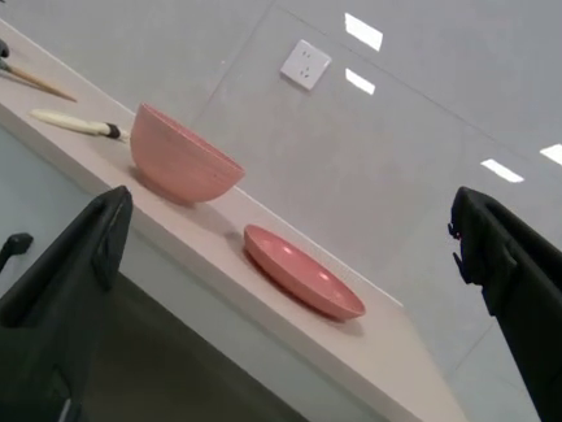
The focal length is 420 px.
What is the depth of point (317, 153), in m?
0.929
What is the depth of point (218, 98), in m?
0.985
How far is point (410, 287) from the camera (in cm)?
89.1
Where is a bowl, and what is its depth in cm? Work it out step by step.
Position in the image: (188, 170)
Edges: (131, 131), (221, 195)
Size in the image = sqrt((221 - 131)^2 + (195 - 131)^2) = 110 px
Real size ≈ 12.3 cm
Distance = focal length * real size / size in the image = 420 * 12.3 / 110 = 47.0 cm
